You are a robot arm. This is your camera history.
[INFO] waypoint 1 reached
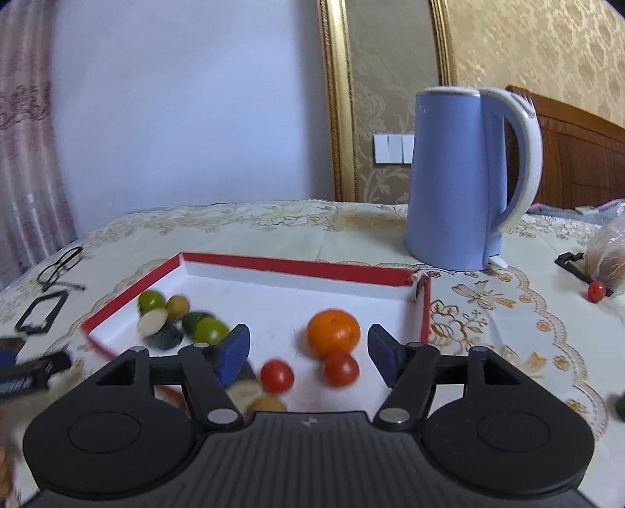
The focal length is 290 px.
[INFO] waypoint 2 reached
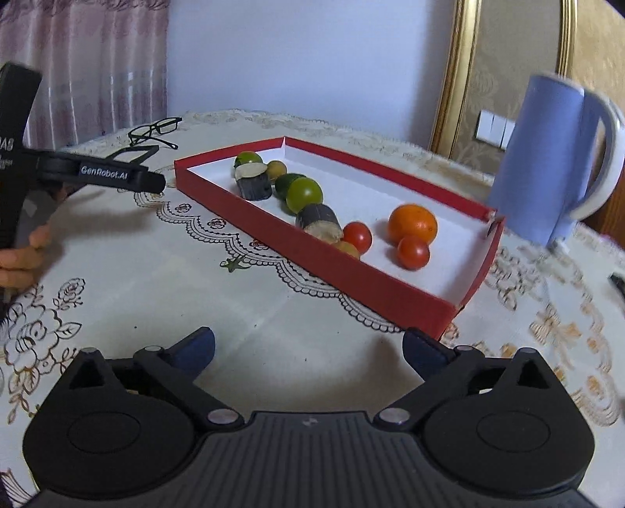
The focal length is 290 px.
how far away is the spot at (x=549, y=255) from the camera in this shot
about 286 millimetres
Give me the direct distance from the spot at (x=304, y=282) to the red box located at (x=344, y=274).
about 32 millimetres
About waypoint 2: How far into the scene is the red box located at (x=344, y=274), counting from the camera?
about 187 millimetres
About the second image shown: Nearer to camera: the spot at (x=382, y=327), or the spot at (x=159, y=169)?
the spot at (x=382, y=327)
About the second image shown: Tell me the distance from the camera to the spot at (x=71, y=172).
about 138 millimetres
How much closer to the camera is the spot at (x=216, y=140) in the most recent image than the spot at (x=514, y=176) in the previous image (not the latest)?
304 millimetres
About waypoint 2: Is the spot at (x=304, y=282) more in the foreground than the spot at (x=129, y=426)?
no
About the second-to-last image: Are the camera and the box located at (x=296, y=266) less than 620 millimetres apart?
yes
